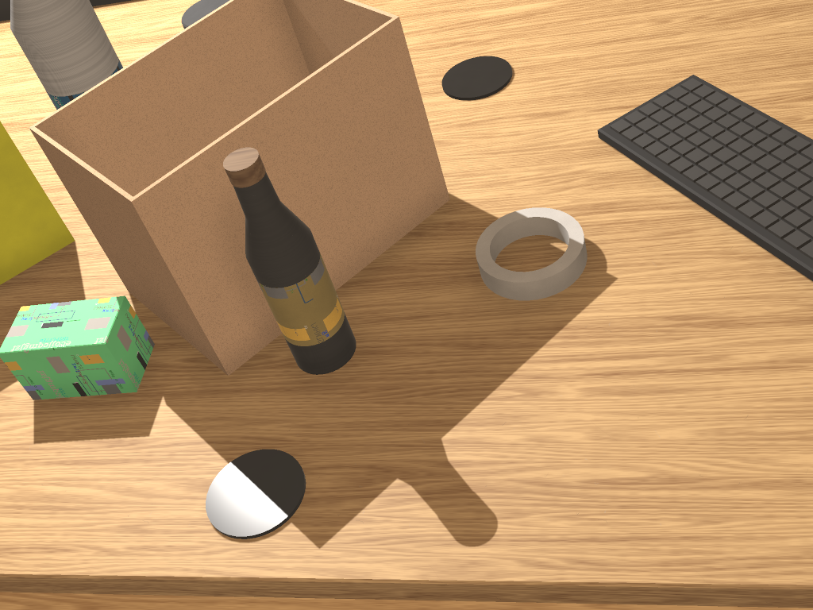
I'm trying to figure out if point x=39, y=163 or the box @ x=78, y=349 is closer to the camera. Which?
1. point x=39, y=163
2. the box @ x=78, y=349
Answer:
2
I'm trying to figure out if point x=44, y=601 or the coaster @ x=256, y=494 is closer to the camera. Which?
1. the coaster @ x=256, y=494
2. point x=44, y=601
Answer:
1
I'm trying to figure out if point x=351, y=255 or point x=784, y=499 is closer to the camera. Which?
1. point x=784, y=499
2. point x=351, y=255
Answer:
1
